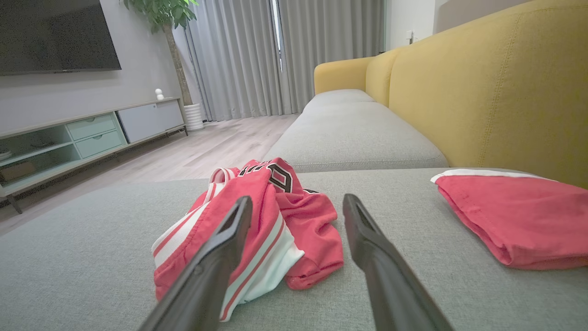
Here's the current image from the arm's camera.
Is the point at (132,262) more remote from the camera than the point at (483,279)? Yes or no?
Answer:
yes
does the point at (66,193) exceed 0.7 m in distance from the camera
Yes or no?
Answer:
yes
Along the viewing direction, how far away is the point at (246,47)? Reply in plain English.
Answer:
In camera coordinates, the point at (246,47) has a depth of 3.46 m.
Is it the case that the point at (287,282) is closer to the camera than the point at (224,141)? Yes or no?
Answer:
yes
Is the point at (150,114) at less than 6 m from the camera? Yes or no?
Answer:
yes
Any idea how far the point at (224,141) is from the point at (132,262)? Reply in plain English.
Answer:
The distance of the point at (224,141) from the point at (132,262) is about 2.35 m.
Now find how far the point at (483,279) is from the point at (66,193). Reply in plain English.
Answer:
Straight-line distance, the point at (66,193) to the point at (483,279): 2.37 m.
